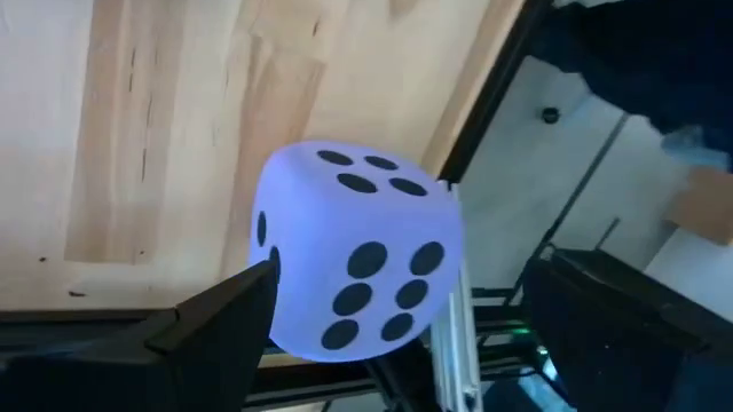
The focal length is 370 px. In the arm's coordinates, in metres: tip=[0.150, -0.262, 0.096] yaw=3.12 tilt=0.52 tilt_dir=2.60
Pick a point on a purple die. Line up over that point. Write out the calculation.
Purple die: pixel (355, 269)
Where the gripper would land: (366, 227)
Error right in the image ≈ -0.005 m
Error up in the image ≈ -0.017 m
Image right, in the arm's axes = (cos(yaw), sin(yaw)) = (cos(3.12), sin(3.12)) = (-1.000, 0.022)
Image up, in the arm's axes = (-sin(yaw), cos(yaw)) = (-0.022, -1.000)
Move = error right × image right + error up × image up = -0.005 × (-1.000, 0.022) + (-0.017) × (-0.022, -1.000) = (0.005, 0.017) m
Goal = tip + move = (0.150, -0.262) + (0.005, 0.017) = (0.155, -0.245) m
Length of the move = √(0.005² + 0.017²) = 0.018 m
Lined up before the move (within 0.02 m)? 0.018 < 0.02, so yes
